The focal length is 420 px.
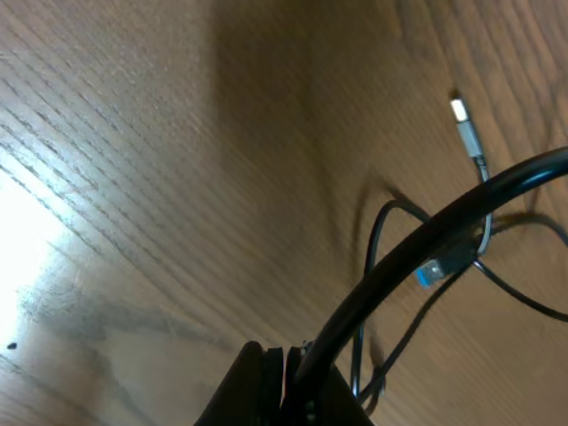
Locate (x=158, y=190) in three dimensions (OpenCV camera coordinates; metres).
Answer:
(-0.060, -0.011, 0.199)

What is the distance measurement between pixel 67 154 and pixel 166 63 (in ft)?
0.196

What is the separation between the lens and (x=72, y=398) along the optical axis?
0.222 metres

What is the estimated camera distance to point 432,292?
27.2 cm

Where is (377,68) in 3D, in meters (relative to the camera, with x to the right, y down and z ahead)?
(0.047, -0.073, 0.211)

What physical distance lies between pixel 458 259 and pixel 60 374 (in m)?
0.244

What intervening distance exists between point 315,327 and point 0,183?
181 mm

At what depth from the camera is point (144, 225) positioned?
20.3 centimetres

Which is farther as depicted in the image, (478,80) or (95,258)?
(478,80)

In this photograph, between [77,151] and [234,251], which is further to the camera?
[234,251]

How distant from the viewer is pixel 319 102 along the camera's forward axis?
0.683 feet

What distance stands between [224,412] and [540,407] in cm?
39.6

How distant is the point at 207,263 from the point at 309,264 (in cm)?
5.8

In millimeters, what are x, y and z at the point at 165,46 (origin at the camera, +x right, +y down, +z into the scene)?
(-51, -72, 180)

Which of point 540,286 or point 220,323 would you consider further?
point 540,286

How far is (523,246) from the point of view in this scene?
282 mm

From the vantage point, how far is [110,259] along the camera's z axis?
0.667ft

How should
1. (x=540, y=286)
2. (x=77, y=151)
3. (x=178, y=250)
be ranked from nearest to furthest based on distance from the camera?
1. (x=77, y=151)
2. (x=178, y=250)
3. (x=540, y=286)

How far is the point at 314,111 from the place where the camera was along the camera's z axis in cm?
20.9

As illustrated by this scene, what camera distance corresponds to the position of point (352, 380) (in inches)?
10.92

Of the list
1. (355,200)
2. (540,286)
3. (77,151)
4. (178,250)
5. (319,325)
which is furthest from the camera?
(540,286)

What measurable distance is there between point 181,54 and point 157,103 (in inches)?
0.96

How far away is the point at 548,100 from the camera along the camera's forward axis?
0.814 ft
